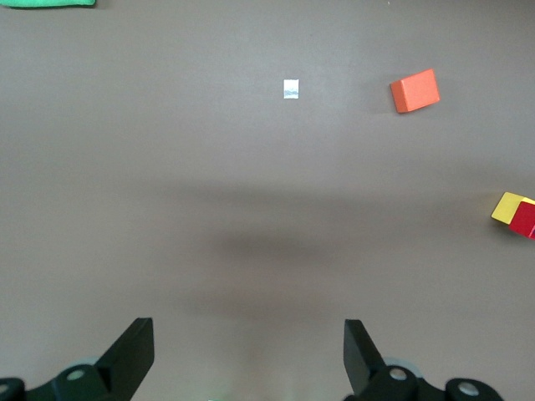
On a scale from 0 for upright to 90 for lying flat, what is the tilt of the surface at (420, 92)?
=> 89 degrees
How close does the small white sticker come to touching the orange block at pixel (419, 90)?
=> 143 millimeters
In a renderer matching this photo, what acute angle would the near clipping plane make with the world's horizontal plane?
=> 14 degrees
